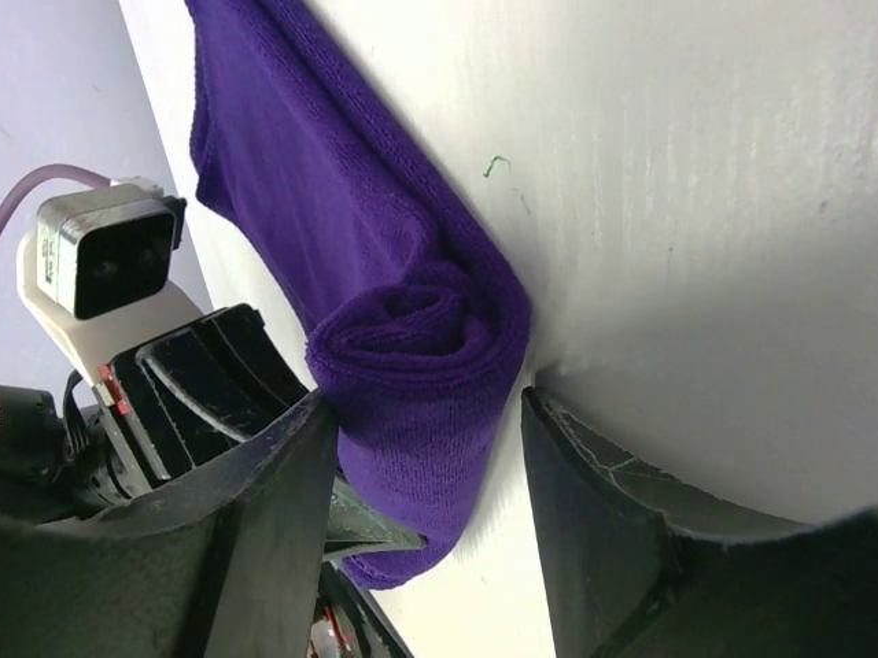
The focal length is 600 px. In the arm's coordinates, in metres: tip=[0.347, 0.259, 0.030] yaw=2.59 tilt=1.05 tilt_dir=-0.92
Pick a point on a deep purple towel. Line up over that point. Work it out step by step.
Deep purple towel: pixel (406, 366)
Going straight down, the gripper lands at: (428, 397)
Gap right in the picture ≈ 0.004 m
Gap up in the picture ≈ 0.016 m
Picture right, in the arm's axes = (cos(yaw), sin(yaw)) = (cos(2.59), sin(2.59)) = (-0.852, 0.524)
Picture up, in the arm's axes = (-sin(yaw), cos(yaw)) = (-0.524, -0.852)
Move = gap right × picture right + gap up × picture up = 0.004 × (-0.852, 0.524) + 0.016 × (-0.524, -0.852) = (-0.012, -0.012) m
Target = tip + move = (0.347, 0.259) + (-0.012, -0.012) = (0.335, 0.247) m
Length of the move = √((-0.012)² + (-0.012)²) = 0.017 m
Lined up already (within 0.02 m)? 0.017 < 0.02, so yes
